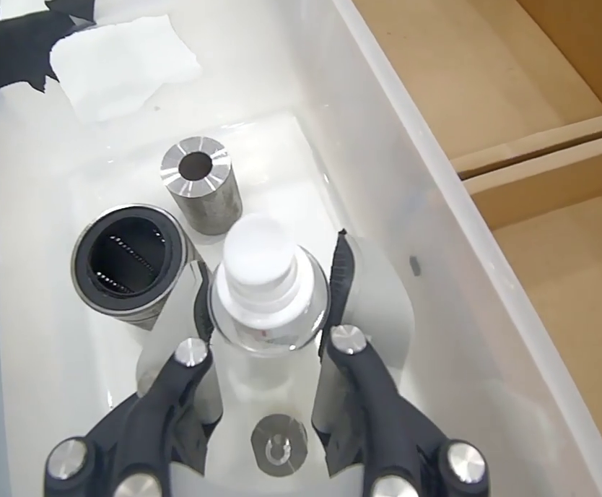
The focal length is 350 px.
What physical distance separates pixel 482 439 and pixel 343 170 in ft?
0.512

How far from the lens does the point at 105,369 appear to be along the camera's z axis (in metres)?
0.187

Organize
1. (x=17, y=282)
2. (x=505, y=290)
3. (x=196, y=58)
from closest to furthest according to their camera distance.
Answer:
(x=505, y=290), (x=17, y=282), (x=196, y=58)

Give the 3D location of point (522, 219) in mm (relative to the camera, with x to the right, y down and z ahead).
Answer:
(143, -19, 224)

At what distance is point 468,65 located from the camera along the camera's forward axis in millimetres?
272

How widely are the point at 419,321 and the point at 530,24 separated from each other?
289 millimetres

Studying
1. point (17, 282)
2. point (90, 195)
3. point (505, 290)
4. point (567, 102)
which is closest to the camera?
point (505, 290)

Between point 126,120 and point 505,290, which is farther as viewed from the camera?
point 126,120

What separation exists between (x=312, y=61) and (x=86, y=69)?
4.89 inches

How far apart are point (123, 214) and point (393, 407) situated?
0.439 ft

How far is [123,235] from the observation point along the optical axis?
15.4 centimetres

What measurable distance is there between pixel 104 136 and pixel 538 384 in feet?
0.851

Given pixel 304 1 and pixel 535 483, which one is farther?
pixel 304 1

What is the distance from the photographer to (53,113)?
188mm

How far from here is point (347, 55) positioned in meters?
0.161

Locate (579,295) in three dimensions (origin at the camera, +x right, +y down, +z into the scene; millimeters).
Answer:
(170, 28, 208)

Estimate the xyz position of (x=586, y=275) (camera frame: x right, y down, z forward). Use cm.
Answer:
(17.8, 1.7, 21.3)

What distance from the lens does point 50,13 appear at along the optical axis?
0.149 m

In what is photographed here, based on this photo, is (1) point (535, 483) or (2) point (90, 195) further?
(2) point (90, 195)

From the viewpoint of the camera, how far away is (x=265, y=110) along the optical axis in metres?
0.248

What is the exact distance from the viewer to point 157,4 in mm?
162

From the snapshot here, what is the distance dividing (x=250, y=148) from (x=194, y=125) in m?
0.042

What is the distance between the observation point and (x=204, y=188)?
0.174 metres
